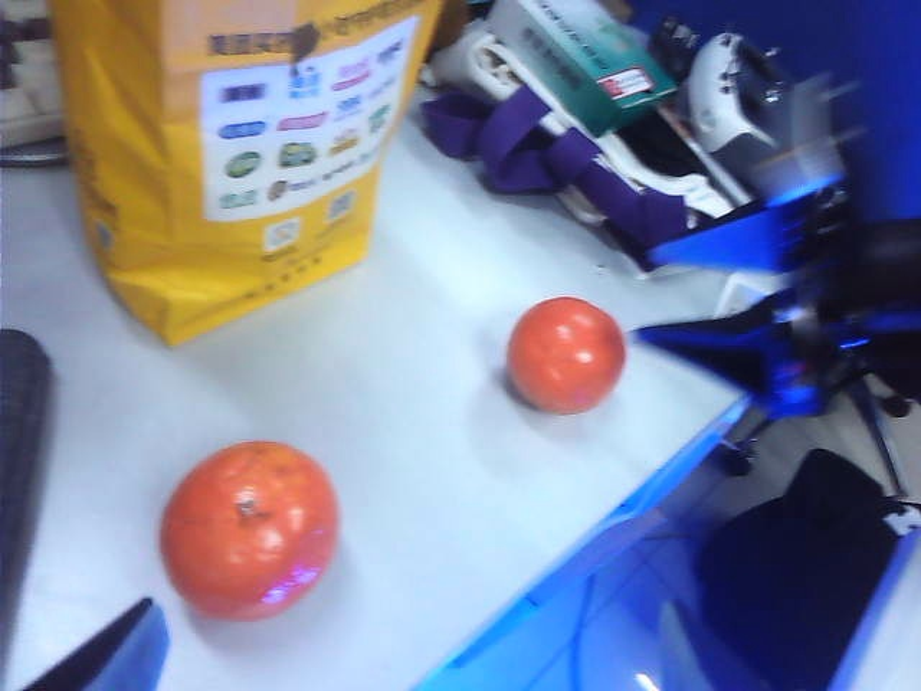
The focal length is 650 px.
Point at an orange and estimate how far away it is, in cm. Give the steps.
Position in the image: (566, 354)
Opposite edges: (507, 355), (626, 355)
Size in pixels = 626 - 507 = 119 px
Real size ≈ 7.5 cm
Depth = focal length × real size / size in pixels = 650 × 7.5 / 119 = 41.0 cm
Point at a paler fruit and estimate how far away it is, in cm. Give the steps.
Position in the image: (249, 529)
Opposite edges: (160, 531), (337, 531)
Size in pixels = 337 - 160 = 177 px
Real size ≈ 7.3 cm
Depth = focal length × real size / size in pixels = 650 × 7.3 / 177 = 26.8 cm
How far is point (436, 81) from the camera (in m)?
0.61
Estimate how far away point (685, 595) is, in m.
1.25
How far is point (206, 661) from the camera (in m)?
0.30
